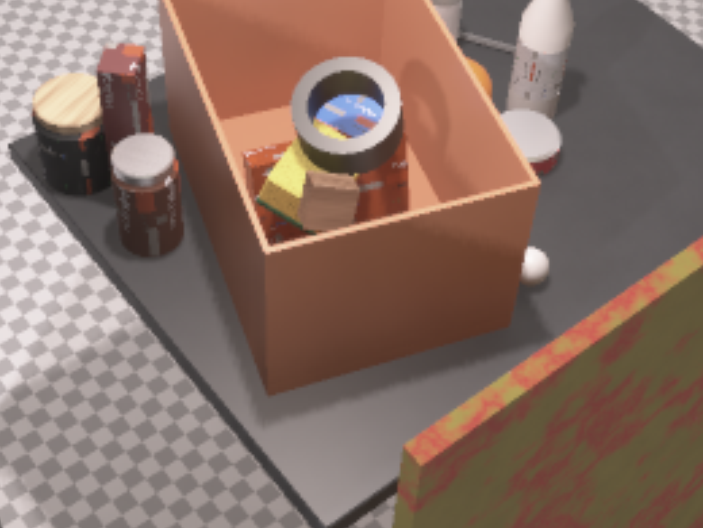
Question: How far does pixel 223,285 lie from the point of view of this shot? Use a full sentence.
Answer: Pixel 223,285 appears at a camera distance of 1.3 m.

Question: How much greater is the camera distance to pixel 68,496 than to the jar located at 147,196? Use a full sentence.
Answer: The extra depth of pixel 68,496 over the jar located at 147,196 is 0.7 m.

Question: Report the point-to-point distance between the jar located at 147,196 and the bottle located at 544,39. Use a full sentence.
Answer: The real-world distance between the jar located at 147,196 and the bottle located at 544,39 is approximately 0.5 m.

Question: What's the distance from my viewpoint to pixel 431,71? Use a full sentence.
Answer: The distance from the camera to pixel 431,71 is 1.3 m.

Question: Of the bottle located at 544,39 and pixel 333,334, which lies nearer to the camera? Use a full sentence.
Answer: In the depth comparison of the bottle located at 544,39 and pixel 333,334, the closer one is pixel 333,334.

